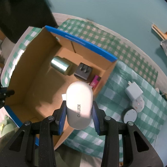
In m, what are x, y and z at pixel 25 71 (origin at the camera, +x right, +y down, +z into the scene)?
(-0.194, -0.040, 0.211)

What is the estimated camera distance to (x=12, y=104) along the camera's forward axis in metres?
0.202

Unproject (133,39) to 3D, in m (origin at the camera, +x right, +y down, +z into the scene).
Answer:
(0.438, -0.378, 0.511)

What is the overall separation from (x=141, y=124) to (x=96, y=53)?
1.104 ft

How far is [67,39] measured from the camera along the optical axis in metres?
0.194

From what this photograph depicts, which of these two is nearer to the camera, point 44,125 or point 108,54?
point 44,125

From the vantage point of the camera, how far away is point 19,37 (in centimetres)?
54.0

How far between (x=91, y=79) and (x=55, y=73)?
0.129m

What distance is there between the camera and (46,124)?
2.39 inches

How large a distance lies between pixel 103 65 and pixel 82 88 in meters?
0.159

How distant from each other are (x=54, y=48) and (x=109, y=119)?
307 millimetres

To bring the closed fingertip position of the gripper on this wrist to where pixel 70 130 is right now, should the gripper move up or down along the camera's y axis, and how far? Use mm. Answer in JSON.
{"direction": "down", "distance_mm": 78}

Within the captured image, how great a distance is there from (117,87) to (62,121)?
0.764 ft

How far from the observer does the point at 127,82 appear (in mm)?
259

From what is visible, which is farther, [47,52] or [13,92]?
[47,52]

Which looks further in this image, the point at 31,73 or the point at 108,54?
the point at 31,73

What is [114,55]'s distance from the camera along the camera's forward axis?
1.970 feet

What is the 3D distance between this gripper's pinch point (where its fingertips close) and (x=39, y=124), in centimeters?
7.6

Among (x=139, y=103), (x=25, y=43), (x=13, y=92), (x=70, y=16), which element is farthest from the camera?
(x=70, y=16)

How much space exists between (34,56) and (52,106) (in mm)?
186

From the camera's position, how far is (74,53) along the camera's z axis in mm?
274

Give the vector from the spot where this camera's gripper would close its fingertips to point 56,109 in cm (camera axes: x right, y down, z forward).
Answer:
(-9.0, 5.6, 13.2)

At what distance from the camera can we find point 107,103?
0.846ft

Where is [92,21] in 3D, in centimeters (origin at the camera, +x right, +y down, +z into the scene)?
(9.8, -59.9, 59.3)

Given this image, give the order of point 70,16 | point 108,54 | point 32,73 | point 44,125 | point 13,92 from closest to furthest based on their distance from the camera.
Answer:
point 44,125 → point 108,54 → point 13,92 → point 32,73 → point 70,16

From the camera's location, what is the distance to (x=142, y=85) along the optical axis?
25.5cm

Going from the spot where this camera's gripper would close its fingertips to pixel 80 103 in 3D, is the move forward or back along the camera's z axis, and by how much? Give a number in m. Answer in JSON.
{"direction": "back", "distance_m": 0.031}
